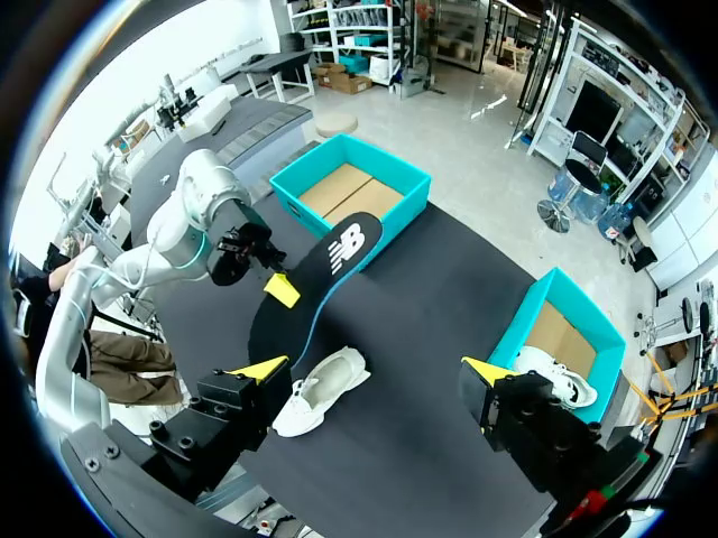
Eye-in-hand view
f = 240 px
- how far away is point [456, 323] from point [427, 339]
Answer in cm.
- 8.4 cm.
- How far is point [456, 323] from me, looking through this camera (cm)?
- 56.8 cm.
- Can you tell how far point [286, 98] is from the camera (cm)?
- 267.1 cm.
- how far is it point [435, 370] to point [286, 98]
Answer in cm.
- 397.4 cm.
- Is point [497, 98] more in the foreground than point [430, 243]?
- Nope.
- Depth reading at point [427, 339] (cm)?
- 55.6 cm.
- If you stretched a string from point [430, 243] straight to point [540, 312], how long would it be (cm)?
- 38.8 cm.
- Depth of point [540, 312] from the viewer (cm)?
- 55.8 cm.
